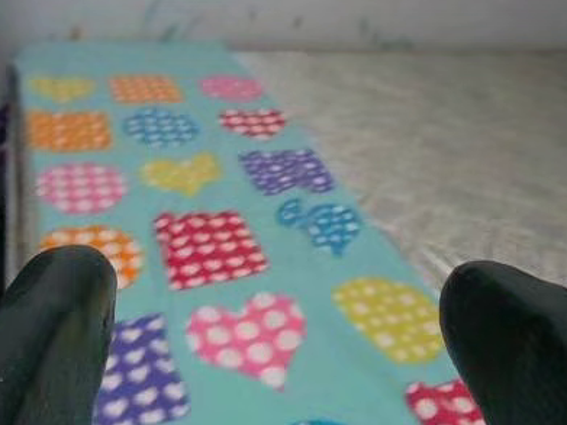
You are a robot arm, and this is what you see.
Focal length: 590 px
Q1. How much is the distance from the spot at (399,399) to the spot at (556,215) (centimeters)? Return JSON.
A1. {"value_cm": 52.4}

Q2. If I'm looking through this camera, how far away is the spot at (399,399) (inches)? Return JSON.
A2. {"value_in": 22.5}

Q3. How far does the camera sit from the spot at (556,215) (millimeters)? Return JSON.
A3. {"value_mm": 953}

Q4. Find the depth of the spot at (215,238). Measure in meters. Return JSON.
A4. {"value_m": 0.755}

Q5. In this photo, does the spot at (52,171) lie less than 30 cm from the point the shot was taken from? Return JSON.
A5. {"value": false}

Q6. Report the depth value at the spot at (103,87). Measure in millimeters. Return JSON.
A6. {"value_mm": 1105}

